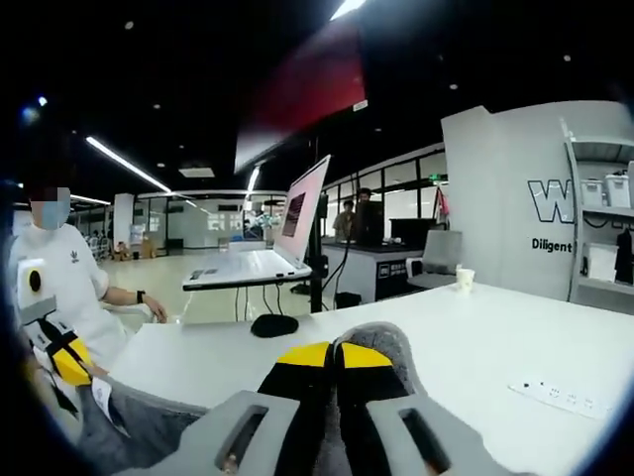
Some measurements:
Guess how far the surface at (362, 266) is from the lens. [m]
~2.329 metres
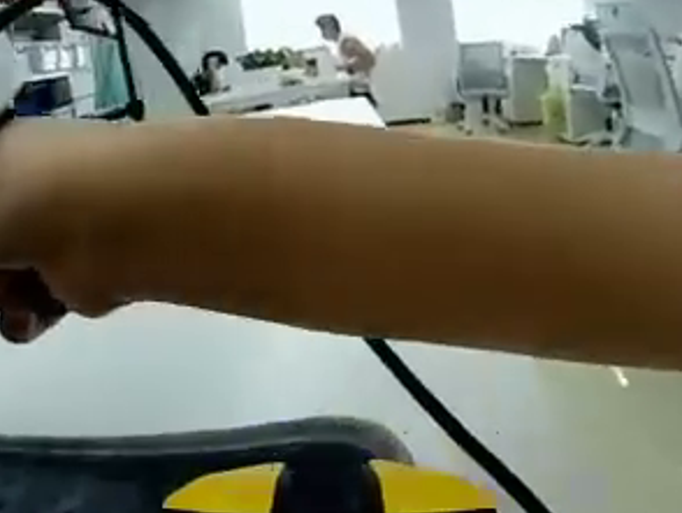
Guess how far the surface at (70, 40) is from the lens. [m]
~3.700 metres
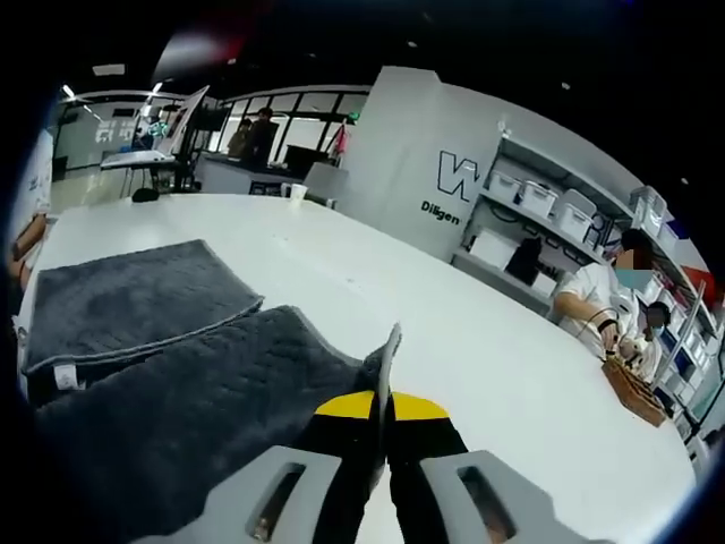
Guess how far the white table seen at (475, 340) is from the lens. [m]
~0.411 metres
